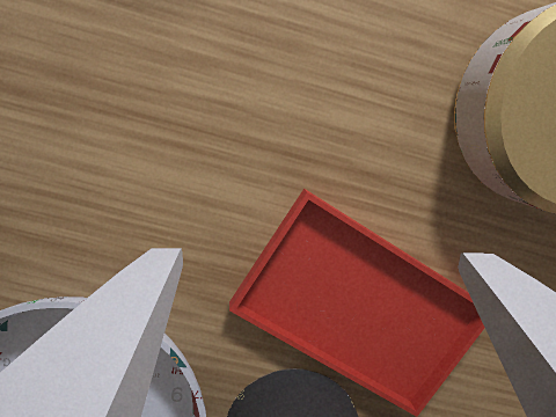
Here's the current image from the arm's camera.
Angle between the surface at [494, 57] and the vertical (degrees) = 0°
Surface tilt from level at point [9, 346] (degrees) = 0°
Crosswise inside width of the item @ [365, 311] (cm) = 6 centimetres
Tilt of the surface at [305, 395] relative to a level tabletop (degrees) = 90°
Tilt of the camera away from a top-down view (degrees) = 13°
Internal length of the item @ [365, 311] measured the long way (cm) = 10 centimetres
